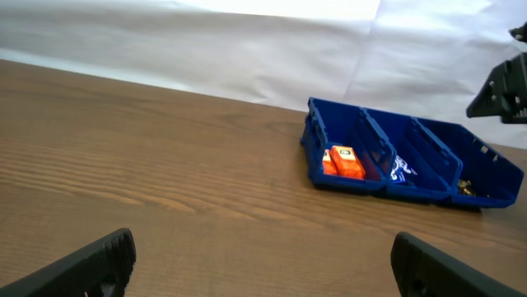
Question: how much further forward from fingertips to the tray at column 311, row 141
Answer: About 316 mm

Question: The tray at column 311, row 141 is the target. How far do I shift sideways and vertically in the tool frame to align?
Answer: Right 64 mm and down 103 mm

